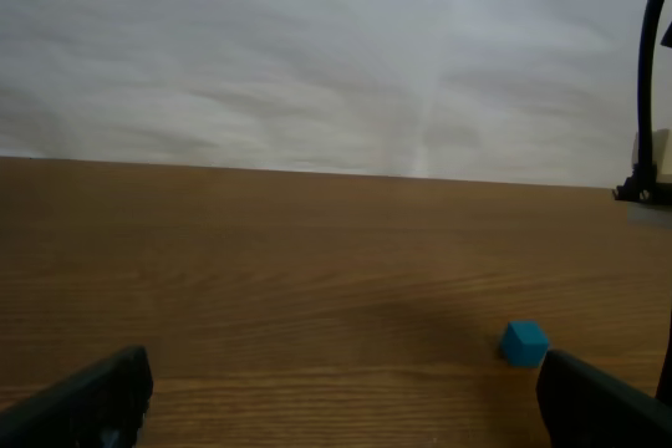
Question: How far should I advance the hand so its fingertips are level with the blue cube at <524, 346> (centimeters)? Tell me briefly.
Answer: 19.1 cm from the fingertips.

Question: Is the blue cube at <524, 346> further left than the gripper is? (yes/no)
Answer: no

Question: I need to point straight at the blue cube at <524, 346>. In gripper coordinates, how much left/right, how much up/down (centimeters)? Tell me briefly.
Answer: It's 14.1 cm right and 16.4 cm down.

